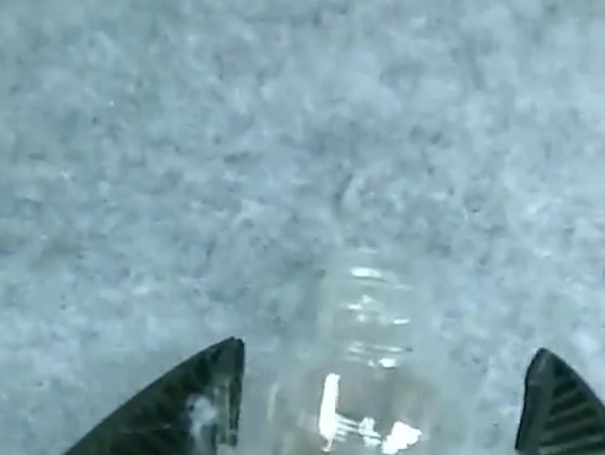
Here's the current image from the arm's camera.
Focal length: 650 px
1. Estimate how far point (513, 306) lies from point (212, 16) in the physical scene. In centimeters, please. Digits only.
8.2
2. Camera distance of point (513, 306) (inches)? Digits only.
5.3
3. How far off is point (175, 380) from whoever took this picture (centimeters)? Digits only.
11.0
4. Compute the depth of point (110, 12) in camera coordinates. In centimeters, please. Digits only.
11.7
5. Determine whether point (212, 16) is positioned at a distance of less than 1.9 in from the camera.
No.
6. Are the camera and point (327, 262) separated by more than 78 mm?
Yes.
